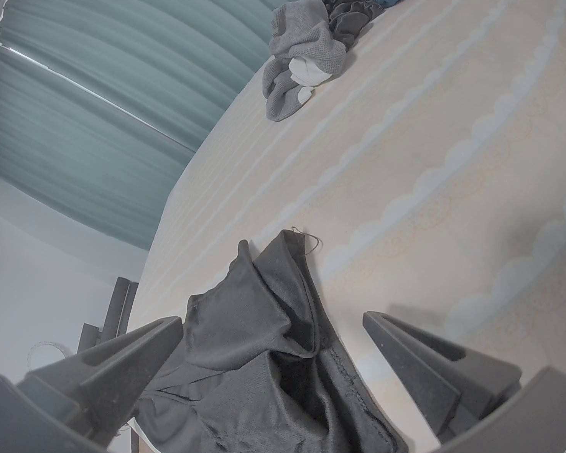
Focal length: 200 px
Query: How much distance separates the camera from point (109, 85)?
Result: Its depth is about 92.2 cm.
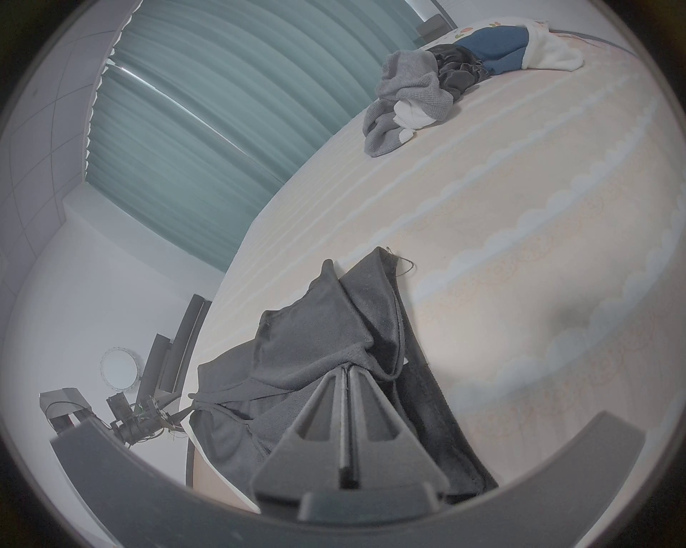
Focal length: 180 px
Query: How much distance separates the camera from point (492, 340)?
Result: Its depth is about 7.9 cm.
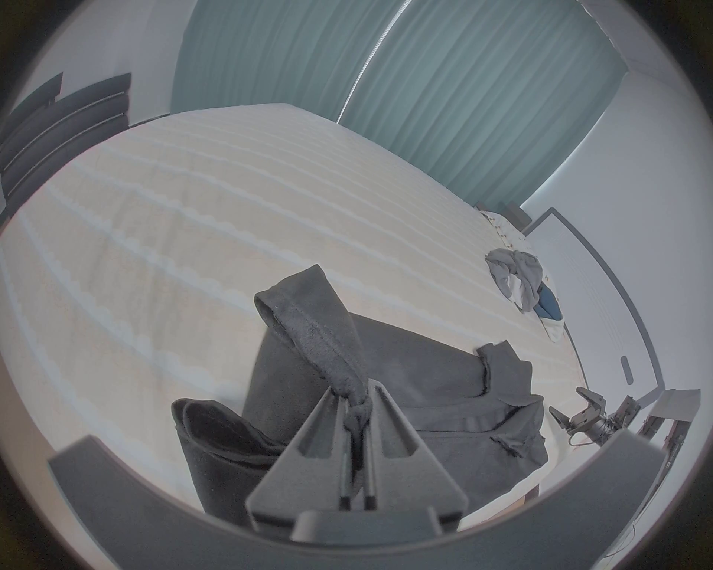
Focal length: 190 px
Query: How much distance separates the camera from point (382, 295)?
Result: Its depth is about 25.0 cm.
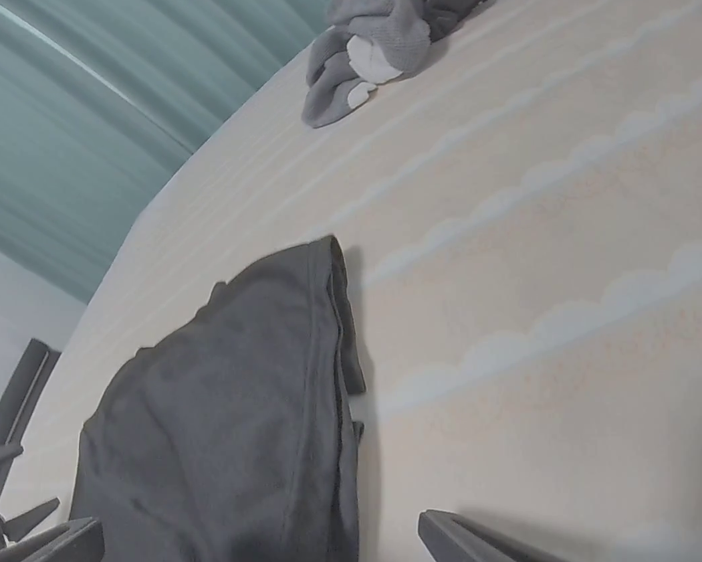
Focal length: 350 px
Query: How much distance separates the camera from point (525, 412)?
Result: Its depth is about 10.8 cm.
